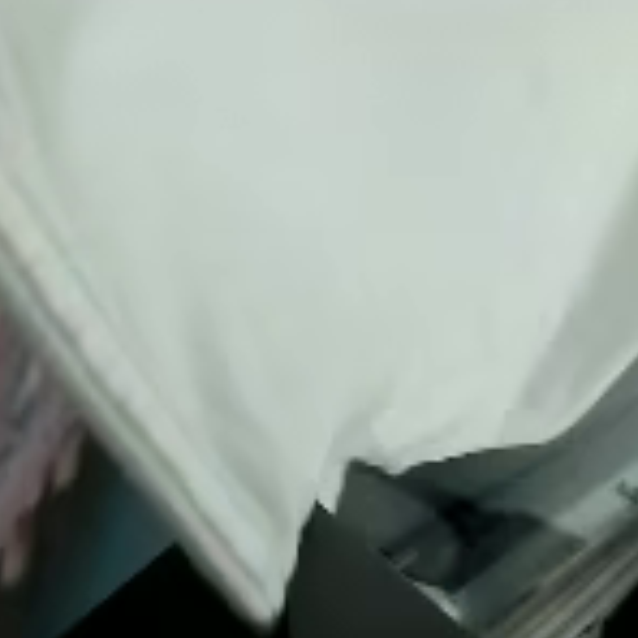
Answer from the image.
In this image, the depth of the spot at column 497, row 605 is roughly 58 centimeters.
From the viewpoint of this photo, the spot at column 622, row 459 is 69 centimeters away.
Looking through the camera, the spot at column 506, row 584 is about 58 centimeters away.
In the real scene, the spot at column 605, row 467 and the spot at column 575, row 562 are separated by 8 centimeters, point to point.
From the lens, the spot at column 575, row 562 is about 70 centimeters away.
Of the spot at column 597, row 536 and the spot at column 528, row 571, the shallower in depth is the spot at column 528, row 571.
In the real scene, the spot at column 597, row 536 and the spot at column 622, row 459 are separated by 6 centimeters, point to point.
